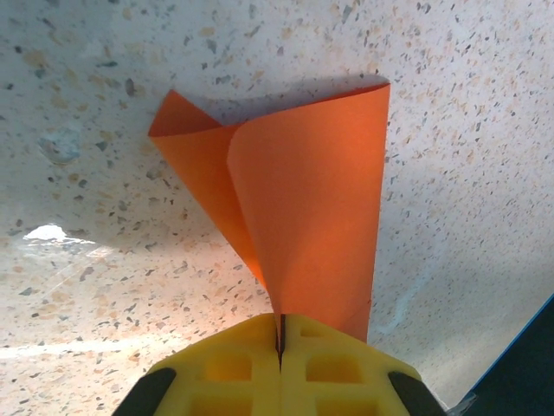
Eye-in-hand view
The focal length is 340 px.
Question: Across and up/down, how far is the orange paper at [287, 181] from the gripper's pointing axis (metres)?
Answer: The gripper should go 0.002 m right and 0.033 m up.

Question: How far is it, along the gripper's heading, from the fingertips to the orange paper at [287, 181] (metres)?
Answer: 0.027 m ahead.

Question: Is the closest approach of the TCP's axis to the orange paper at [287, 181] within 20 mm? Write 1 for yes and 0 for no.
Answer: 0

